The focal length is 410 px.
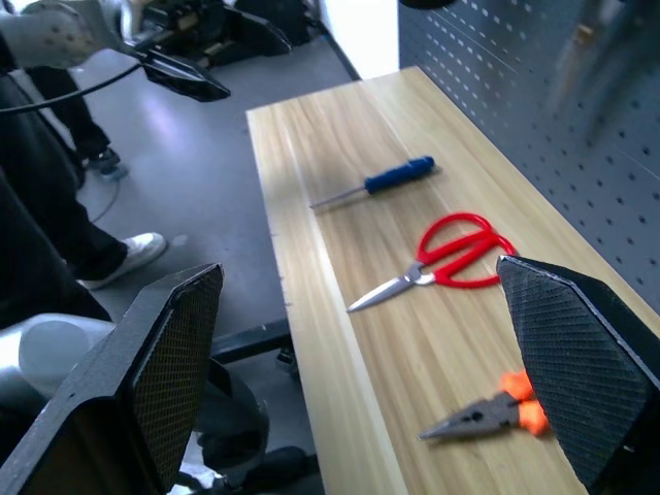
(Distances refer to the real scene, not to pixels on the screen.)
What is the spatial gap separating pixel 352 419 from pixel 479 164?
0.314 metres

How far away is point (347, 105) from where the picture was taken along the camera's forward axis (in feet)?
1.934

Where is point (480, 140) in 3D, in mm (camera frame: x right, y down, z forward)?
(189, -127, 488)

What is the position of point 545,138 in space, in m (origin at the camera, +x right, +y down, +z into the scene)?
(0.214, -0.103, 0.389)

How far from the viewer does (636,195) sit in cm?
30.2

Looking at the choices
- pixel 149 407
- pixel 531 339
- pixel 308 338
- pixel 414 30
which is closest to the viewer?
pixel 149 407

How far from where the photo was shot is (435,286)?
14.17 inches

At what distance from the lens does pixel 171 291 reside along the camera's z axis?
77 millimetres

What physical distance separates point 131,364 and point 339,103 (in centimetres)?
58.3

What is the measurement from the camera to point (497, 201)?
1.365 feet

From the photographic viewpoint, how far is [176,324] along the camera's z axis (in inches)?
2.87

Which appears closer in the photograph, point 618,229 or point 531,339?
point 531,339

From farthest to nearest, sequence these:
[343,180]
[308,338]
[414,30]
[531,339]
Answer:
1. [414,30]
2. [343,180]
3. [308,338]
4. [531,339]

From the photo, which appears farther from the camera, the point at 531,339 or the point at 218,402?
the point at 218,402

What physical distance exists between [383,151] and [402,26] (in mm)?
322

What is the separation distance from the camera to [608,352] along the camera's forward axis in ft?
0.213

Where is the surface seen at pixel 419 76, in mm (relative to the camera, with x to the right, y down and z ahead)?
(146, -259, 619)

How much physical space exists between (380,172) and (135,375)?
0.438m

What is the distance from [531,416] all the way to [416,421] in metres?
0.078

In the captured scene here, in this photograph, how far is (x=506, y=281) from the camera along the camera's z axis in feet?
0.323

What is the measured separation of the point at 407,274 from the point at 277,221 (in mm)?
161

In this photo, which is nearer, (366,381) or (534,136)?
(366,381)

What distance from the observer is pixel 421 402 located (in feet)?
0.967
